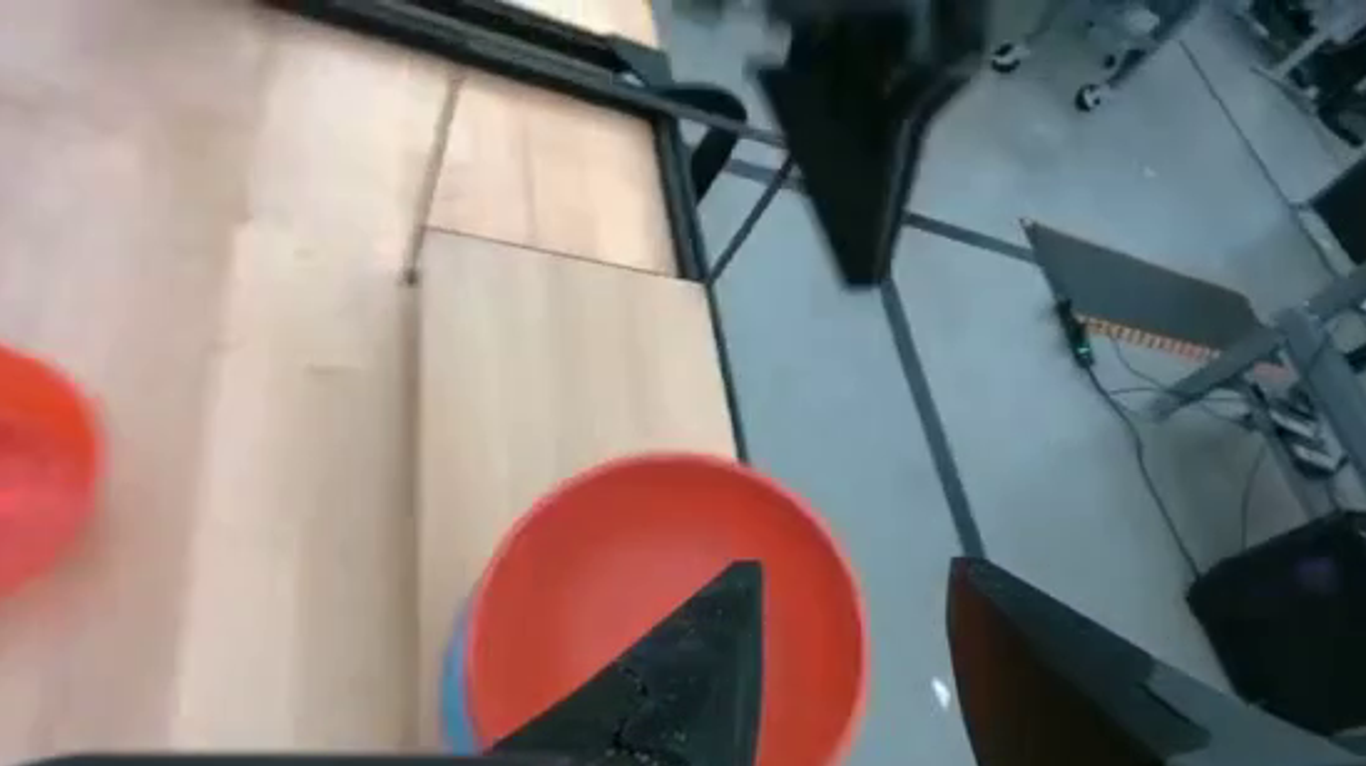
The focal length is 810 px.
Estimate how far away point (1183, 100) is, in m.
4.467
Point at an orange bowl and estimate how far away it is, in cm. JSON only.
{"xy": [38, 446], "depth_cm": 37.7}
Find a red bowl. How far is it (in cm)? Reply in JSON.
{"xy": [635, 533], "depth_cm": 34.1}
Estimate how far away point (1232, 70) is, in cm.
513.7
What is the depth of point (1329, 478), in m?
2.513
